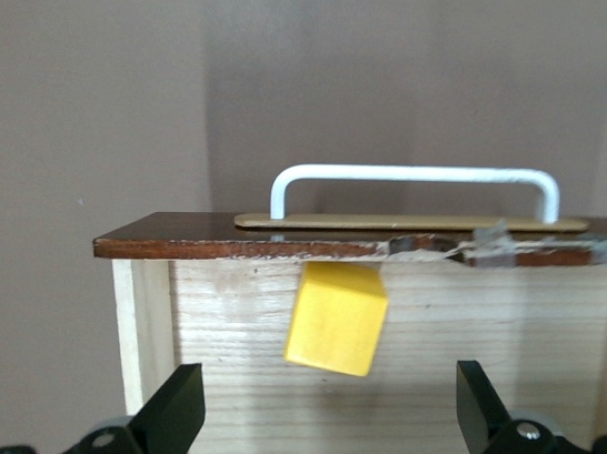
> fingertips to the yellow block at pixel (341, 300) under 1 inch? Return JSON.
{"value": false}
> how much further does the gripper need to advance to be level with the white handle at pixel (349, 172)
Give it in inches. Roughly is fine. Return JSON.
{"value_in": 4}
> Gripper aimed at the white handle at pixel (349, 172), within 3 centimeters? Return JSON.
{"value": false}
